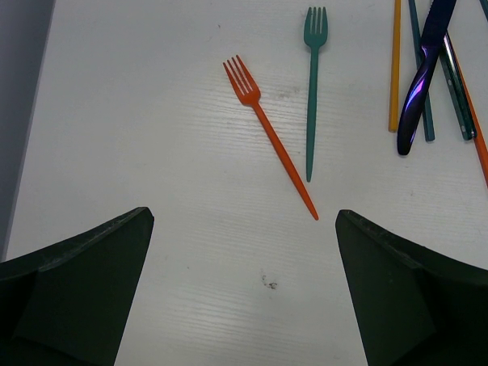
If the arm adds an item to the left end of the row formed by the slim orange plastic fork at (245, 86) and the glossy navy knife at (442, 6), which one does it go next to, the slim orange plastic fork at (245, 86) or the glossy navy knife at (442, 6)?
the slim orange plastic fork
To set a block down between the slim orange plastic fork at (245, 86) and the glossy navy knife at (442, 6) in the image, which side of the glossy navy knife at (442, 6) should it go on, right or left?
left
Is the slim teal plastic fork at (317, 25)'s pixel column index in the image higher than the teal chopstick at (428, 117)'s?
no
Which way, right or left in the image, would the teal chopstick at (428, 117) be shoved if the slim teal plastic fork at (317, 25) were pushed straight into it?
right
